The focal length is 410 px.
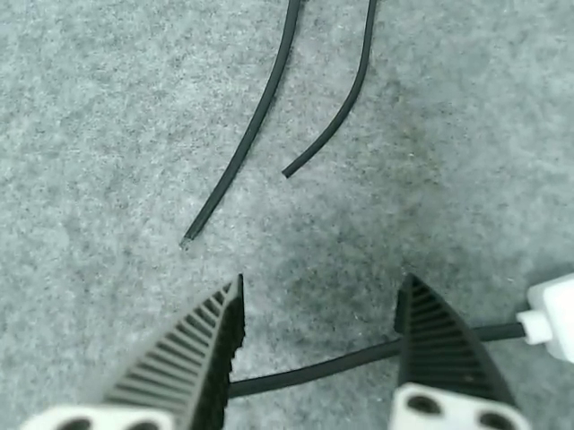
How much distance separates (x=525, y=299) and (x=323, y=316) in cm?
7.7

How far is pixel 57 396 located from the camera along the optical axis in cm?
16.2

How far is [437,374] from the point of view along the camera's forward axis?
3.36 inches

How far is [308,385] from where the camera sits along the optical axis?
0.157 m

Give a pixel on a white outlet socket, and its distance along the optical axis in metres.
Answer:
[555, 317], 0.140 metres

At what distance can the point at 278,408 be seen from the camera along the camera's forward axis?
0.519ft

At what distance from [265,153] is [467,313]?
100mm

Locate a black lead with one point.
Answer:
(314, 369)

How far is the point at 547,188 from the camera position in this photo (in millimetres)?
156

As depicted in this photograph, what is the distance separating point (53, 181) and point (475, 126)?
0.547 ft

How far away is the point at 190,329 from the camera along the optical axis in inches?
3.82

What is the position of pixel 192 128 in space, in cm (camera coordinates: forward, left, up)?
(16.1, 3.4, 3.3)

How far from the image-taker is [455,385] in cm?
8.2

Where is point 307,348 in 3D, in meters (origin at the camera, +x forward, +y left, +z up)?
(0.160, -0.011, -0.054)

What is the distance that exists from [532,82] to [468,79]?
0.024 metres

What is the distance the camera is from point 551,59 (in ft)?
0.511
